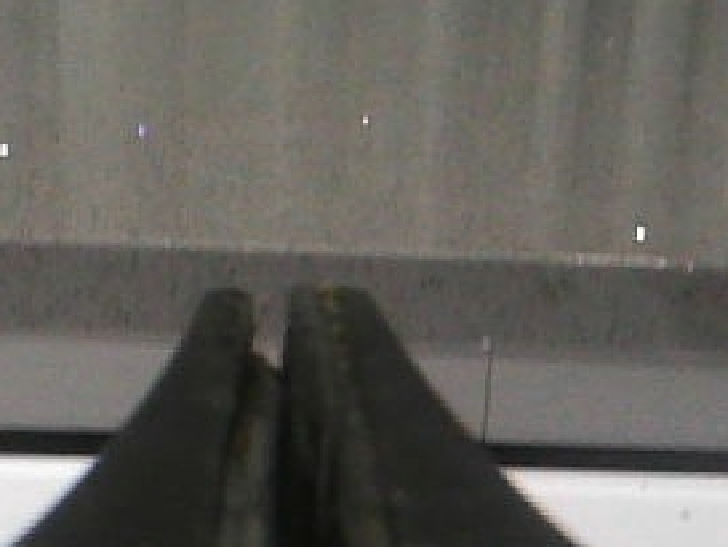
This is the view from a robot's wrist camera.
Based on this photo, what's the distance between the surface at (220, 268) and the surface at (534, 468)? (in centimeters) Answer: About 16.3 cm
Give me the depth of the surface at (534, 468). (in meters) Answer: About 0.584 m
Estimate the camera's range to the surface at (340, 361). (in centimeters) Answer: About 10.6 cm
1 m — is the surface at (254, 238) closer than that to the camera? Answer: Yes
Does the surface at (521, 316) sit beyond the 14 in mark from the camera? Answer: Yes
